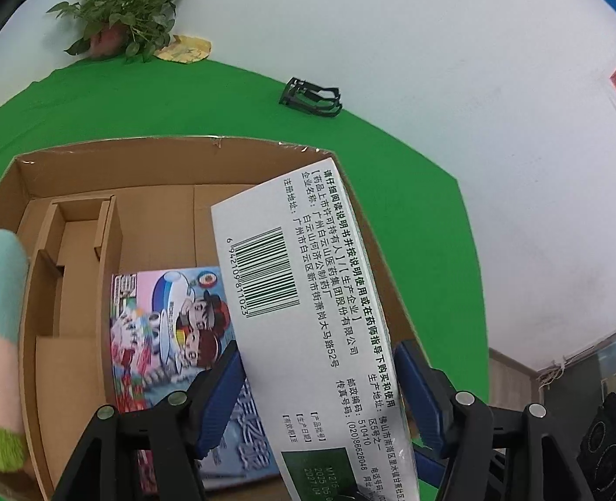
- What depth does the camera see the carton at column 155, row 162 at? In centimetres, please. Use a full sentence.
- The distance from the camera to the carton at column 155, row 162 is 27.0 centimetres.
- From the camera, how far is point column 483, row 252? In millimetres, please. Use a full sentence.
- The distance between the lens and point column 483, row 252 is 894 millimetres.
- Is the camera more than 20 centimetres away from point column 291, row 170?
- Yes
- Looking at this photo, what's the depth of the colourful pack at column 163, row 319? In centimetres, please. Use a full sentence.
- Measured from the camera, the colourful pack at column 163, row 319 is 18.5 centimetres away.
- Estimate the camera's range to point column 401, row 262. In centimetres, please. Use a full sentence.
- The estimated depth of point column 401, row 262 from the camera is 39.3 centimetres.
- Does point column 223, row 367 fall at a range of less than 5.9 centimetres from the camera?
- No
